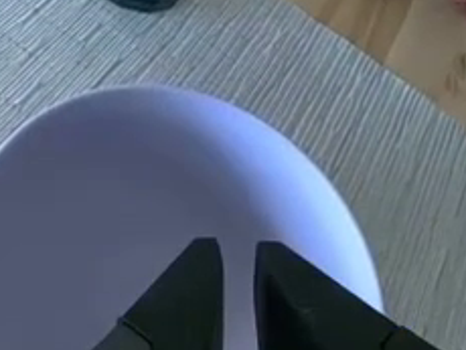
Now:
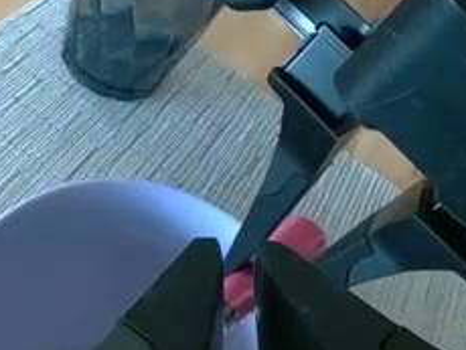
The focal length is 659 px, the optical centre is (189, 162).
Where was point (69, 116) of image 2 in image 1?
[90, 28]
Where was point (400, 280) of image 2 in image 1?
[433, 188]
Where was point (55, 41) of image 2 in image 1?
out of view
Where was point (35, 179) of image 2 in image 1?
[57, 92]
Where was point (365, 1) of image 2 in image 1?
out of view
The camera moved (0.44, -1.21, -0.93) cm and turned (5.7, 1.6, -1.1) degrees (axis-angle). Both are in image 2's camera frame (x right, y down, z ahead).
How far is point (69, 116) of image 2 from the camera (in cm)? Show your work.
Match in image 1: (90, 28)
Lens distortion: small
Without the rotation = (90, 28) rotated by (-5.7, -1.6, 1.1) degrees = (75, 93)
Parallax in y = 93 - 116 = -23 px
Pixels from centre = 93 - 162 = -69 px
Depth = (focal length * move down - pixels from centre * move ahead) / parallax = (659 * (-1.21) - (-69) * (-0.93)) / (-23) = (-797.39 - 64.17) / (-23) = -861.56 / (-23) = 37.5 cm
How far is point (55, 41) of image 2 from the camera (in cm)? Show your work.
Match in image 1: out of view, so can't triangulate
Depth by eye: about 40.2 cm
